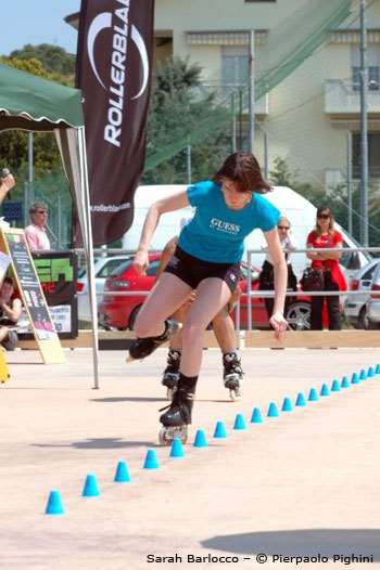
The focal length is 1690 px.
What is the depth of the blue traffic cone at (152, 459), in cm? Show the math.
Endpoints: (151, 449), (151, 469)
Physical size ≈ 10.7 cm
Size in pixels = 469 − 449 = 20 px
Distance = focal length × physical size ÷ size in pixels = 1690 × 10.7 ÷ 20 = 904.1 cm
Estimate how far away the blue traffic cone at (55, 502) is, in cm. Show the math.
Endpoints: (54, 489), (54, 515)
Physical size ≈ 11.0 cm
Size in pixels = 515 − 489 = 26 px
Distance = focal length × physical size ÷ size in pixels = 1690 × 11.0 ÷ 26 = 715.0 cm
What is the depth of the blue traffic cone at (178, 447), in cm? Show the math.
Endpoints: (177, 437), (177, 458)
Physical size ≈ 11.6 cm
Size in pixels = 458 − 437 = 21 px
Distance = focal length × physical size ÷ size in pixels = 1690 × 11.6 ÷ 21 = 933.5 cm
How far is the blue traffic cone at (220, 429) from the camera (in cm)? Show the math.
Endpoints: (220, 420), (220, 438)
Physical size ≈ 11.0 cm
Size in pixels = 438 − 420 = 18 px
Distance = focal length × physical size ÷ size in pixels = 1690 × 11.0 ÷ 18 = 1032.8 cm
